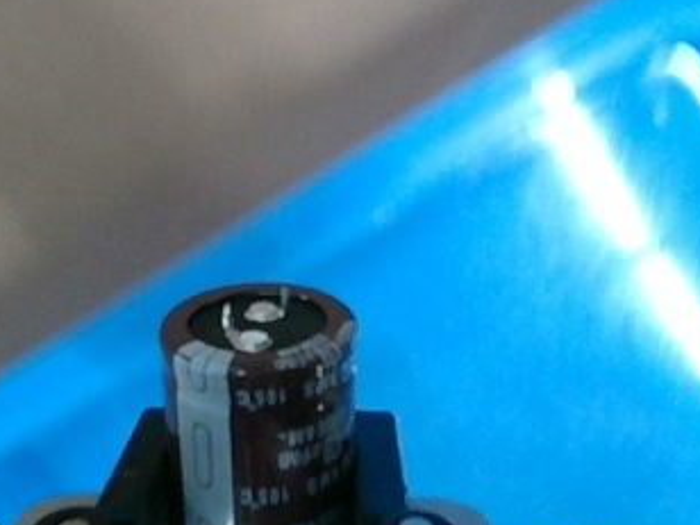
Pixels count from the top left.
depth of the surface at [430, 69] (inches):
7.9
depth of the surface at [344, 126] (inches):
8.0
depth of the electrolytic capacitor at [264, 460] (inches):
5.0
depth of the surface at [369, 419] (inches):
6.4
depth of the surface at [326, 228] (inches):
7.0
